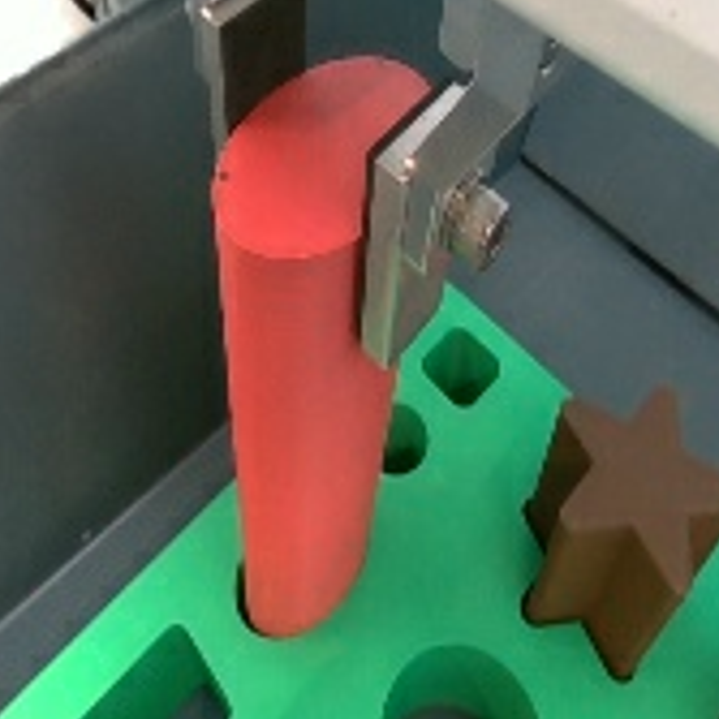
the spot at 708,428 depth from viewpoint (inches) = 13.1
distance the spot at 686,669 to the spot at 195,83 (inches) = 9.5
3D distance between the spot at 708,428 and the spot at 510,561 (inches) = 5.7
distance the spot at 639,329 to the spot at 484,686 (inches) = 7.2
